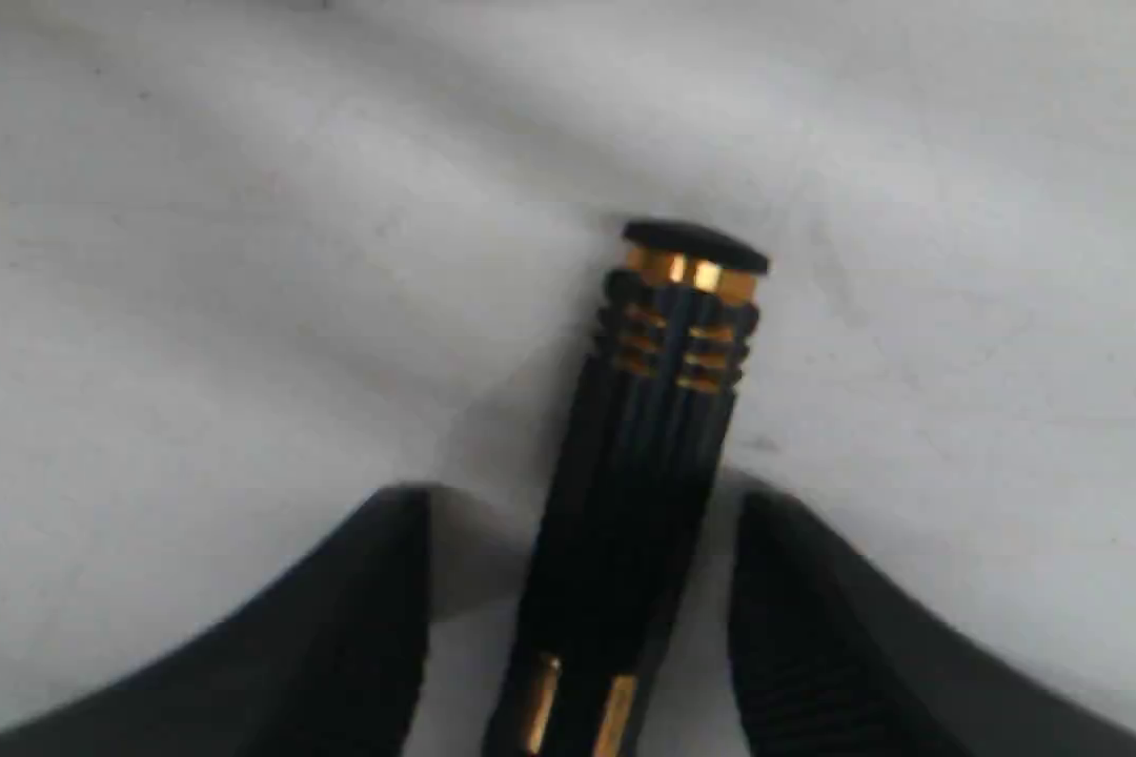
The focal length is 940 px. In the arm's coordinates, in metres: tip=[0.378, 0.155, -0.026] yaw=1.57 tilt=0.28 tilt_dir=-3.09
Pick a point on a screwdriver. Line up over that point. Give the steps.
Screwdriver: pixel (660, 421)
Where the gripper would land: (582, 562)
Offset right in the picture ~ 0.008 m
Offset up in the picture ~ 0.020 m
Picture right, in the arm's axes = (cos(yaw), sin(yaw)) = (cos(1.57), sin(1.57)) = (0.001, 1.000)
Picture up, in the arm's axes = (-sin(yaw), cos(yaw)) = (-1.000, 0.001)
Move = offset right * picture right + offset up * picture up = 0.008 * (0.001, 1.000) + 0.020 * (-1.000, 0.001) = (-0.020, 0.008) m
New position = tip + move = (0.378, 0.155) + (-0.020, 0.008) = (0.358, 0.163) m
Length of the move = sqrt((-0.020)**2 + 0.008**2) = 0.022 m
Lined up to begin with (within 0.02 m)? 0.022 >= 0.02, so no
